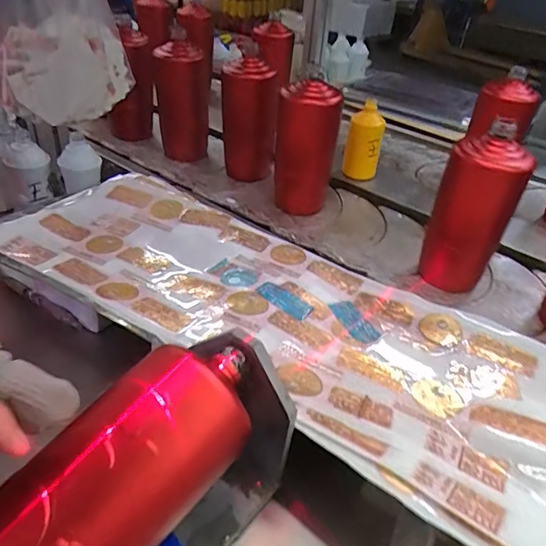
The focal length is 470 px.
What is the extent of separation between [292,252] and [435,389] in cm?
21.9

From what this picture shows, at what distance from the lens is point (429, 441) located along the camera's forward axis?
0.353 metres

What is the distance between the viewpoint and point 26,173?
601mm

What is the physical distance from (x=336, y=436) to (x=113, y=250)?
1.075 feet

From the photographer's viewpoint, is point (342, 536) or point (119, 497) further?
point (342, 536)

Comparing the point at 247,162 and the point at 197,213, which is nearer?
the point at 197,213

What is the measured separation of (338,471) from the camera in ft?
1.238

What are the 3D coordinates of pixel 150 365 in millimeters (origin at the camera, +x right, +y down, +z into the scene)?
(-74, 56, 285)

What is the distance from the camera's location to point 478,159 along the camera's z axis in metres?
0.476

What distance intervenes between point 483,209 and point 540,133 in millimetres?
660

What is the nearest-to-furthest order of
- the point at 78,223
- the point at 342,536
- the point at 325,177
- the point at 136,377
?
the point at 136,377 < the point at 342,536 < the point at 78,223 < the point at 325,177

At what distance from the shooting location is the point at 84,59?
50.7cm

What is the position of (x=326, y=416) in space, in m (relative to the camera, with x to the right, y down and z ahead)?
(0.040, 0.107, 0.354)

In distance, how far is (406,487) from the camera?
30.7cm

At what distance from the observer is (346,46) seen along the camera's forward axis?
1.327 meters

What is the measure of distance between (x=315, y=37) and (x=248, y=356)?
0.997 m

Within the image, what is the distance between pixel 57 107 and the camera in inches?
22.93

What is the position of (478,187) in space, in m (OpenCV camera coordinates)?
(0.212, -0.088, 0.489)

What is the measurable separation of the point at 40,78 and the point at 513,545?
2.027 ft

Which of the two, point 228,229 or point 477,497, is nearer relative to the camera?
point 477,497

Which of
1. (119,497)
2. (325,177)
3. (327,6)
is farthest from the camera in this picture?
(327,6)

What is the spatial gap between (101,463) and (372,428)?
0.197 m

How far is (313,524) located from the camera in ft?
1.209
